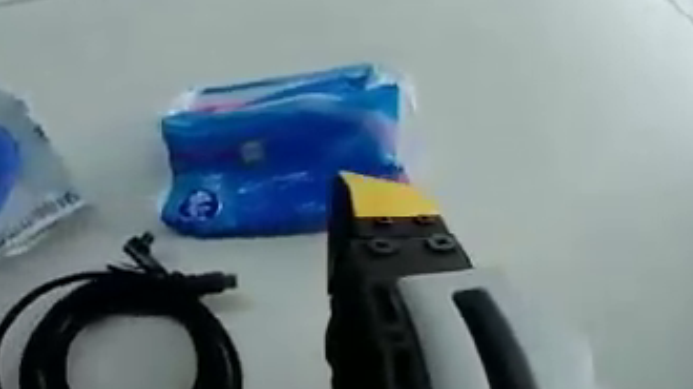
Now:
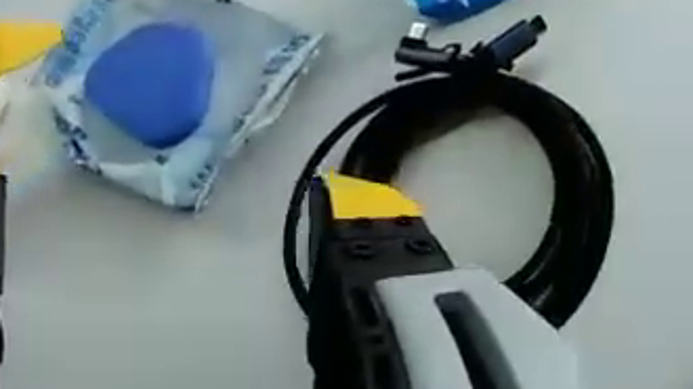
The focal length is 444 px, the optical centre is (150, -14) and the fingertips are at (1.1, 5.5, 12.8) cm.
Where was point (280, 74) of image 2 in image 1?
[43, 219]
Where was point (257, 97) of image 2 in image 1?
[22, 227]
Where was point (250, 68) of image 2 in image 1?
[30, 201]
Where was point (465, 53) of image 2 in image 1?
[164, 275]
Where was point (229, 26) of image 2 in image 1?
[33, 157]
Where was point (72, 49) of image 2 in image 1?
out of view
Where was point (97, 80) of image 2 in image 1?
out of view
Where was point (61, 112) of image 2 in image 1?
out of view
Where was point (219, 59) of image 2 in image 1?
[17, 180]
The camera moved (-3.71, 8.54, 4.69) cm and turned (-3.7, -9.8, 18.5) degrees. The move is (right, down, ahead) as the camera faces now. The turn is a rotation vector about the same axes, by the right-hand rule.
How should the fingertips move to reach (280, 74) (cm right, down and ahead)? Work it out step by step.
Same point in image 1: (43, 219)
Lens distortion: too large to triangulate
Depth ≈ 18.6 cm
Right of the camera ≈ 5.7 cm
Down from the camera ≈ 3.9 cm
Offset = (right, down, depth) - fingertips = (5.7, 3.9, 18.6) - (1.1, 5.5, 12.8) = (4.6, -1.6, 5.8) cm
Between the fingers? no
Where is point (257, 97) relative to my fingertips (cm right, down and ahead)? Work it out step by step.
Same point in image 1: (22, 227)
Lens distortion: too large to triangulate
Depth ≈ 18.8 cm
Right of the camera ≈ 4.7 cm
Down from the camera ≈ 4.9 cm
Offset = (right, down, depth) - fingertips = (4.7, 4.9, 18.8) - (1.1, 5.5, 12.8) = (3.6, -0.6, 6.0) cm
Between the fingers? no
